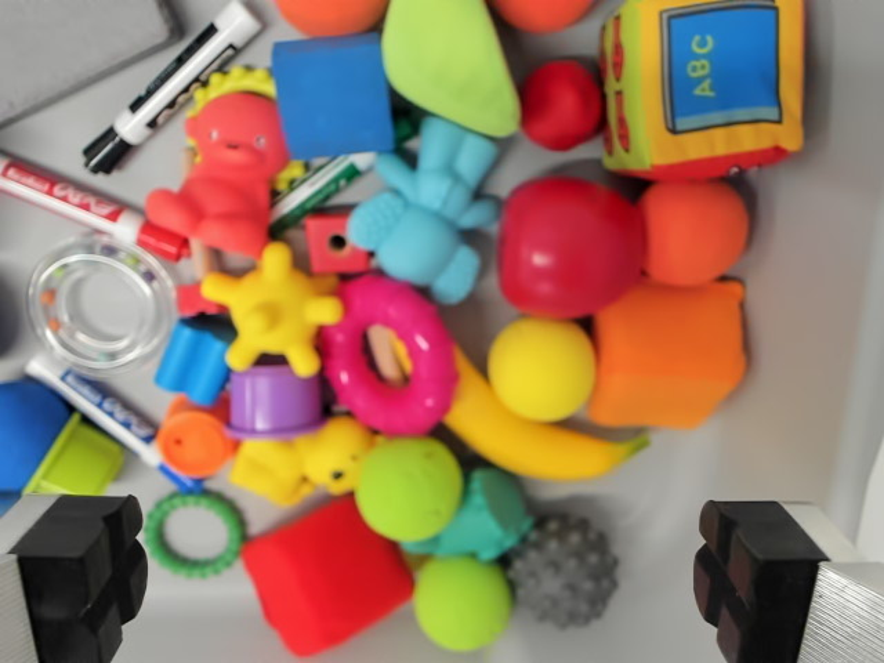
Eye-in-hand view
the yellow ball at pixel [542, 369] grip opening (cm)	5.9
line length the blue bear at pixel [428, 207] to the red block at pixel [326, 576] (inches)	8.7
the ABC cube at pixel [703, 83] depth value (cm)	31.8
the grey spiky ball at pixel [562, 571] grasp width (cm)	6.1
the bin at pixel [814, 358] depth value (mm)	351
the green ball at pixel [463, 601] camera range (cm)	41.9
